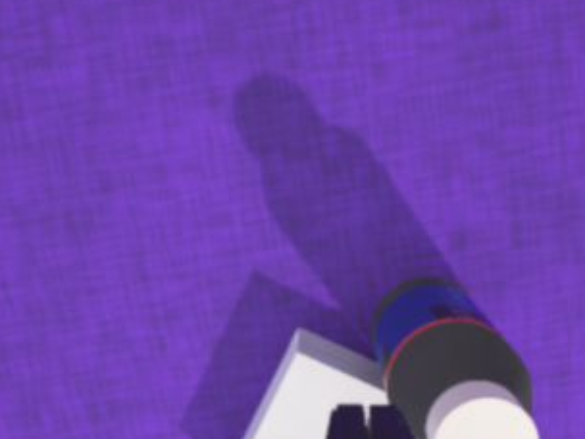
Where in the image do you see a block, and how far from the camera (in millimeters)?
[308,401], 271 millimeters

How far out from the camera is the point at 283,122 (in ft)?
0.938

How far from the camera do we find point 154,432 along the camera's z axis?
1.014ft

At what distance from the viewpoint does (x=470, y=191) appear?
0.944 ft

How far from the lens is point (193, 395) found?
0.306 metres

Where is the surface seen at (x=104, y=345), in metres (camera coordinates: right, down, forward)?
(-0.083, 0.056, 0.303)

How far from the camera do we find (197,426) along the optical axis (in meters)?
0.308

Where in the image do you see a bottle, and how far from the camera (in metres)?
[455,376], 0.205 metres

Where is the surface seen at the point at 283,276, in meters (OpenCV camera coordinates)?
(-0.004, 0.025, 0.296)

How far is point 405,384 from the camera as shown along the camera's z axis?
0.713 ft

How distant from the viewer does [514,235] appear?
29.0cm

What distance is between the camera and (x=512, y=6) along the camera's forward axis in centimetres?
27.6
